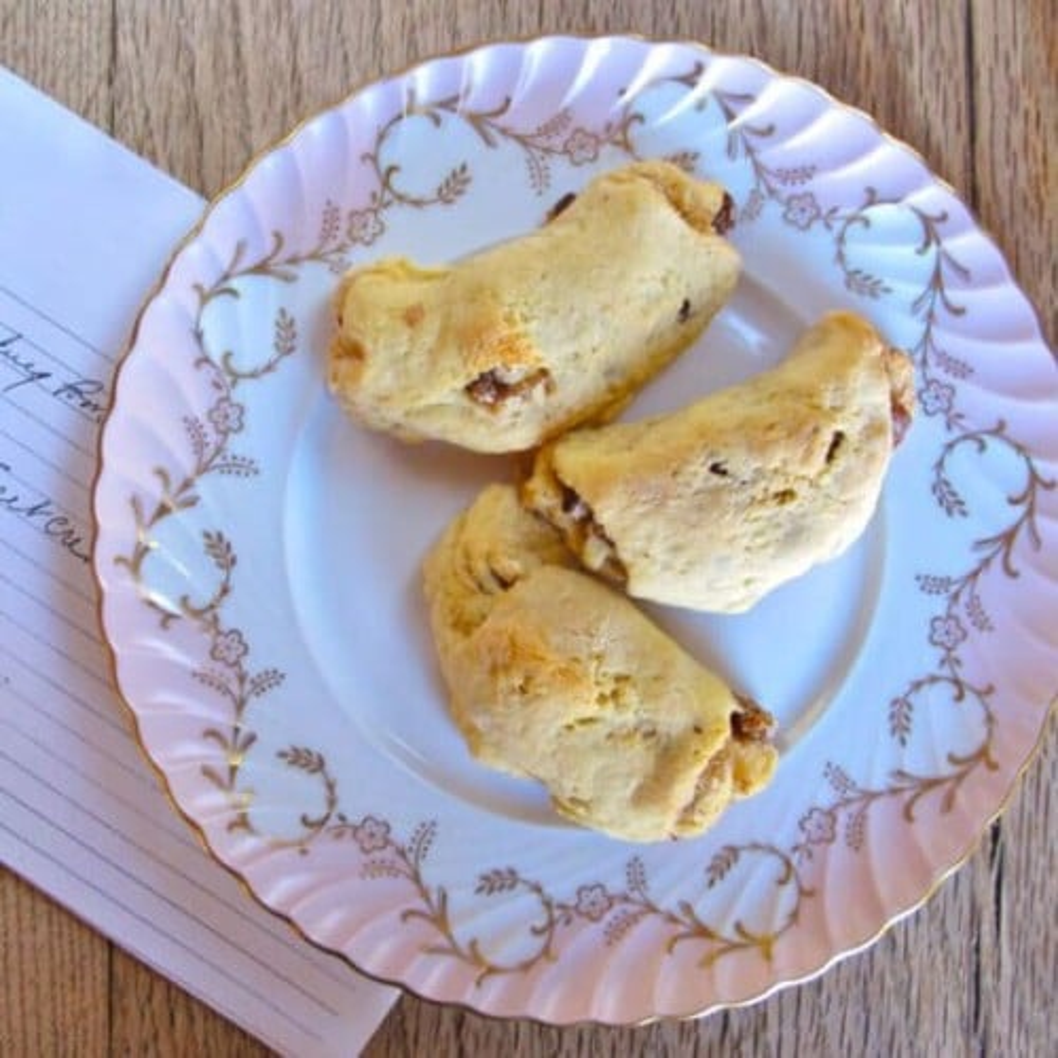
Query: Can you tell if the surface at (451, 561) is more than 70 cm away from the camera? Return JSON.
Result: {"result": false}
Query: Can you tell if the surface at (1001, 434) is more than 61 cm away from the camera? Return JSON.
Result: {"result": false}
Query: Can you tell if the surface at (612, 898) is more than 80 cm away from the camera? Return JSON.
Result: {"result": false}
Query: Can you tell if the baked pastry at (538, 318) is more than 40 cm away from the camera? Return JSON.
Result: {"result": false}
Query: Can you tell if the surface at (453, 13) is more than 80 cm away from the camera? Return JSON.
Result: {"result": false}
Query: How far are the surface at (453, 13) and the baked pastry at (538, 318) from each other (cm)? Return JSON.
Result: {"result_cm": 7.2}
